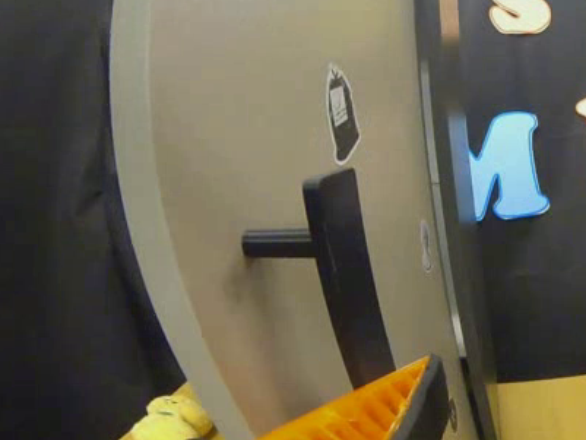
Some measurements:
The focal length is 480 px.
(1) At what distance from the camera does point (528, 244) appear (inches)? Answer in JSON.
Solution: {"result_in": 41.5}
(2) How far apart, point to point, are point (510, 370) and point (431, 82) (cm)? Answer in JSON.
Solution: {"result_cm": 99.7}
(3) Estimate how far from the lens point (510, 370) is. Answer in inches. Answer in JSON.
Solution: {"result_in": 43.0}
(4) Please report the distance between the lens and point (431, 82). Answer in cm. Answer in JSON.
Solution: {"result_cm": 39.9}
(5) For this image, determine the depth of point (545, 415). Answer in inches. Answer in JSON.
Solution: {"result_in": 26.4}
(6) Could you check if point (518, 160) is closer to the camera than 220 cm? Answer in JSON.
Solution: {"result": true}
